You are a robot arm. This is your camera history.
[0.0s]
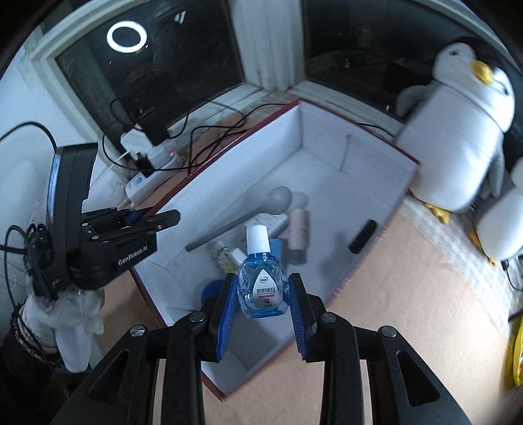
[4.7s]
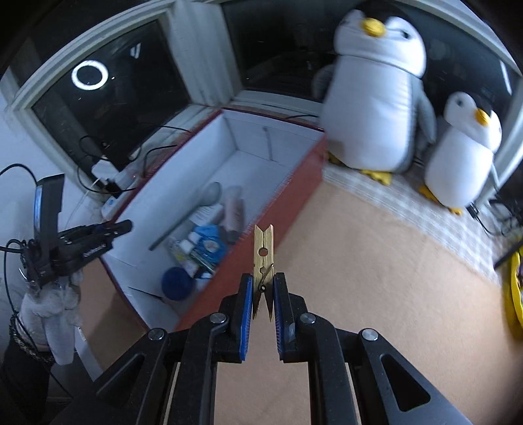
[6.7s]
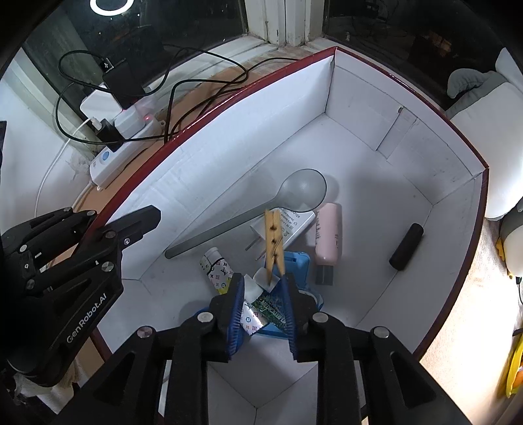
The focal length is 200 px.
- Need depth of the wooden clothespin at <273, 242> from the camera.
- about 14.7 cm
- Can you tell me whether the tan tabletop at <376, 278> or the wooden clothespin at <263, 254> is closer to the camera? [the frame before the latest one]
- the wooden clothespin
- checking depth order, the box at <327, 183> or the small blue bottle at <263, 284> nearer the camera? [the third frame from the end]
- the small blue bottle
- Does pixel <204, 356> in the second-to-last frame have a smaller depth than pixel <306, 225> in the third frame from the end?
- yes
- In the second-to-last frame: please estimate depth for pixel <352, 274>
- about 24.0 cm
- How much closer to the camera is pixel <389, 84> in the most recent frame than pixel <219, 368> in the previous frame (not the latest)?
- 9.0 cm
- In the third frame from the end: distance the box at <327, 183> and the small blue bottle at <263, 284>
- about 22.7 cm
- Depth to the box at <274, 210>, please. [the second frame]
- about 20.0 cm
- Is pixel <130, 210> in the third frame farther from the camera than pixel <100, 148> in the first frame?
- no
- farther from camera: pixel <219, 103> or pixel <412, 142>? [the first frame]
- pixel <219, 103>
